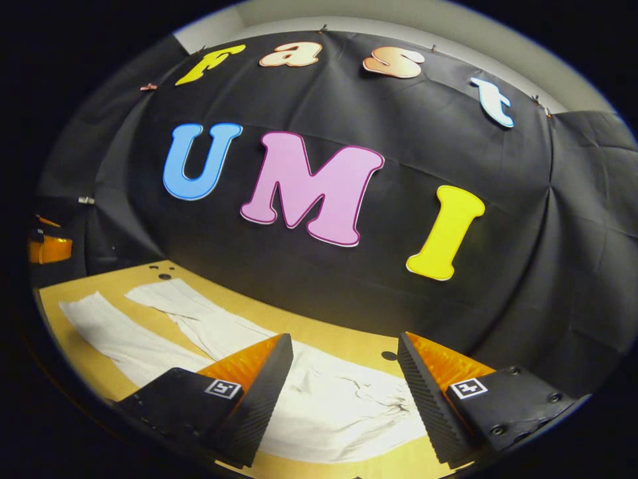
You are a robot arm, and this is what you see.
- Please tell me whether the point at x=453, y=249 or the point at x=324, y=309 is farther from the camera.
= point at x=324, y=309
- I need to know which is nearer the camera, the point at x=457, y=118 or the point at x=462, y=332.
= point at x=457, y=118
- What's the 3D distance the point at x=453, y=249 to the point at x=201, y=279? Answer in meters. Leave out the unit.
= 0.858
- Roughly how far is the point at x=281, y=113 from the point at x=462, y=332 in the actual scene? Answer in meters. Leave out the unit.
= 1.029
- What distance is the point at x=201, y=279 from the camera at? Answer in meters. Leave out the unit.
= 0.705
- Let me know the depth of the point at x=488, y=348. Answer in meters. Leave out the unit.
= 0.468
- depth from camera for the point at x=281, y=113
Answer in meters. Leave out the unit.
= 0.535
